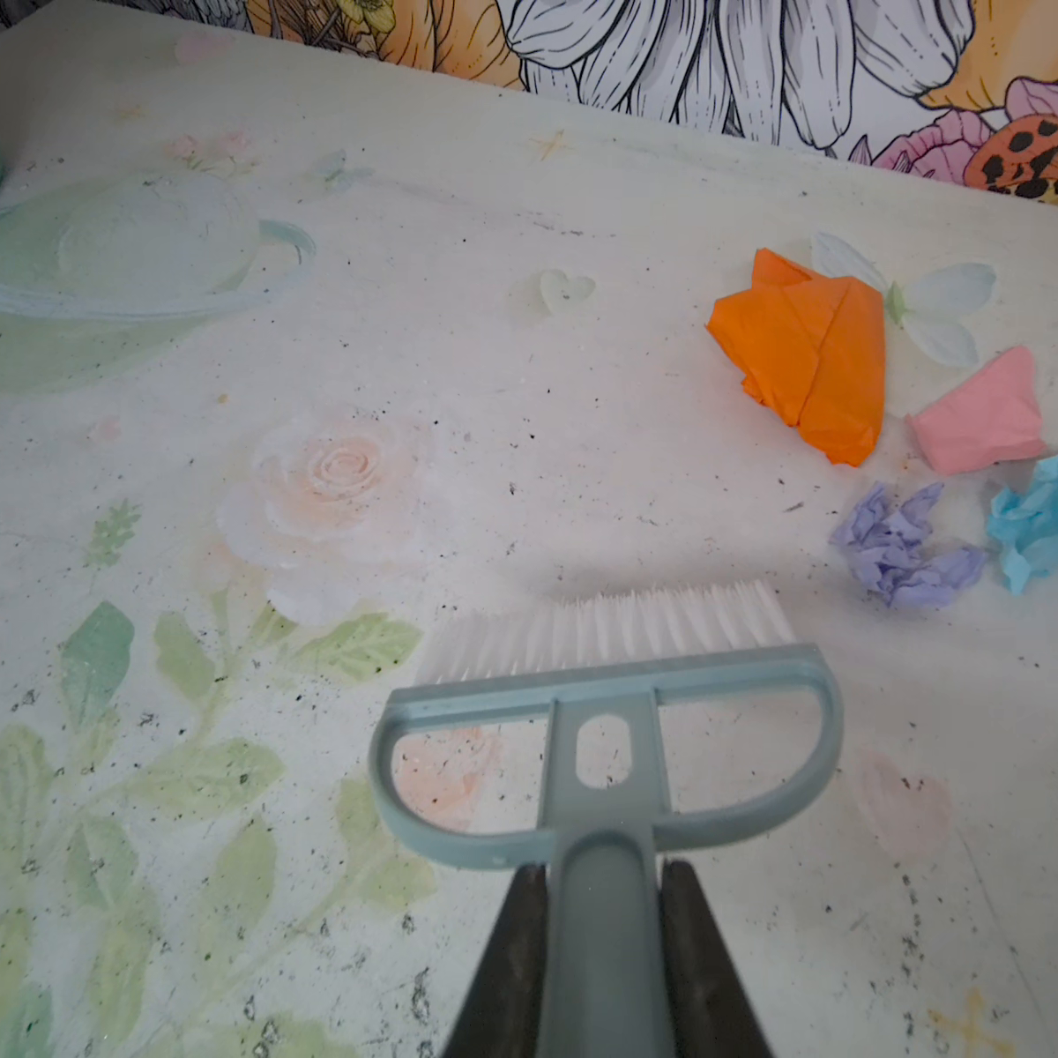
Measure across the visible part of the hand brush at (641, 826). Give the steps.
Actual size ~ 6.6 cm
Edge pixels: (422, 854), (805, 806)
Size in the image = sqrt((805 - 422)**2 + (854 - 806)**2) = 386 px
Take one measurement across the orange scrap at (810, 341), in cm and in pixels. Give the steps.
Actual size ~ 8.4 cm
Edge pixels: (748, 290), (883, 400)
Size in the image = sqrt((883 - 748)**2 + (400 - 290)**2) = 174 px
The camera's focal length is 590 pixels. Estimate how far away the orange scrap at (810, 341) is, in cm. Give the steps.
Depth = focal length * actual size / size in the image = 590 * 8.4 / 174 = 28.5 cm
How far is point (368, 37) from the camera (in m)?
0.48
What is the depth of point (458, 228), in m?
0.37
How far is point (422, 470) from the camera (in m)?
0.29
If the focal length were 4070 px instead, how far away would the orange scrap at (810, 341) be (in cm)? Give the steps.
Depth = focal length * actual size / size in the image = 4070 * 8.4 / 174 = 196.5 cm
